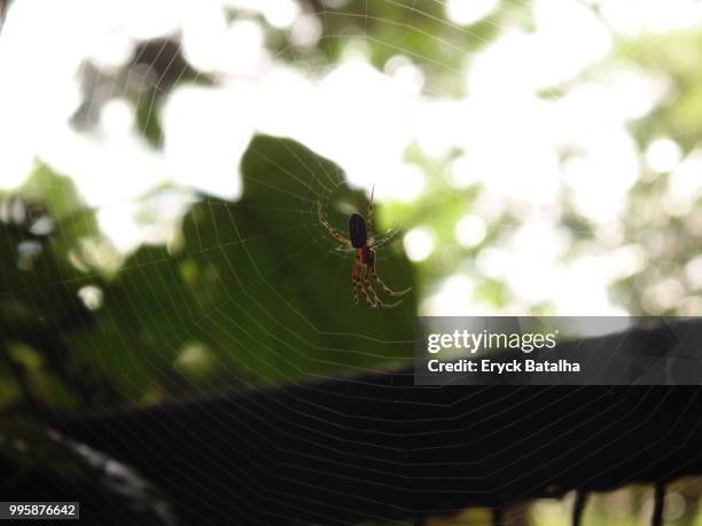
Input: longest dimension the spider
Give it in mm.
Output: 25 millimetres
